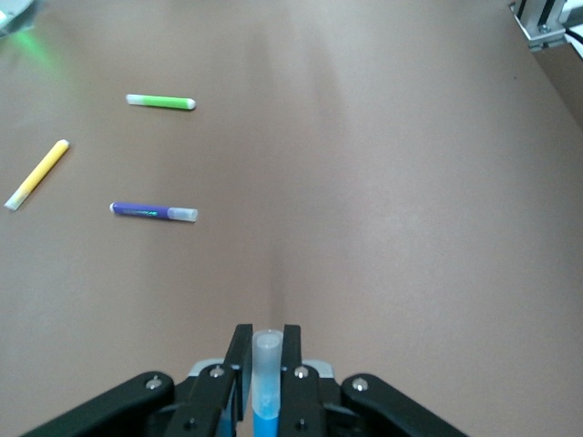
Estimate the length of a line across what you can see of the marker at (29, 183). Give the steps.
Actual size ≈ 13.3 cm
Edges: (9, 208), (66, 141)
Apparent size = √((66 - 9)² + (208 - 141)²) = 88 px
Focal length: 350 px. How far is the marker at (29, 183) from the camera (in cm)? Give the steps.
Depth = focal length × actual size / apparent size = 350 × 13.3 / 88 = 52.9 cm
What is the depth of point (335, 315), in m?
0.35
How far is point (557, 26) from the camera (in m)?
0.42
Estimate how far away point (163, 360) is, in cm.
37.2
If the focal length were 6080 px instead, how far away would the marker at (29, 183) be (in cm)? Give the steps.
Depth = focal length × actual size / apparent size = 6080 × 13.3 / 88 = 918.9 cm
